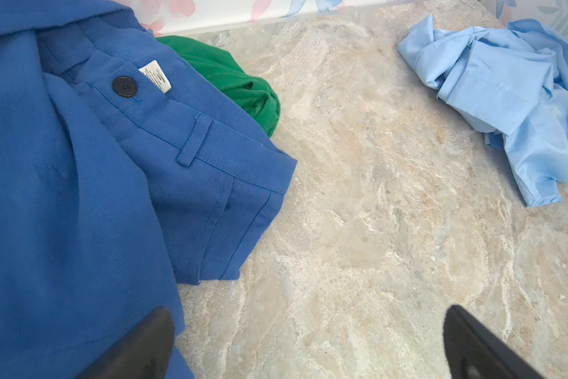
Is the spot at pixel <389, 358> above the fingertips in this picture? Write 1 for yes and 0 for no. 0.
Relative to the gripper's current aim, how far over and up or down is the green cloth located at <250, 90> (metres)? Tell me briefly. About 0.06 m to the left and 0.01 m up.
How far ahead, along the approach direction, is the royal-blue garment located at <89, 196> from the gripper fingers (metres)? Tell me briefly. It's 0.11 m.
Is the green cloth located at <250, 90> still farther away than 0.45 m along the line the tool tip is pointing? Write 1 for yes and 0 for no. 0
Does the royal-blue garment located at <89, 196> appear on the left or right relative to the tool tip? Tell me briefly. I'd say left.
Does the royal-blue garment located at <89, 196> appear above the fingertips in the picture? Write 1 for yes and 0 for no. 1.
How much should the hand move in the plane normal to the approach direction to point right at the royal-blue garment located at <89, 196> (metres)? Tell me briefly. Shift 0.16 m to the left and 0.03 m down.
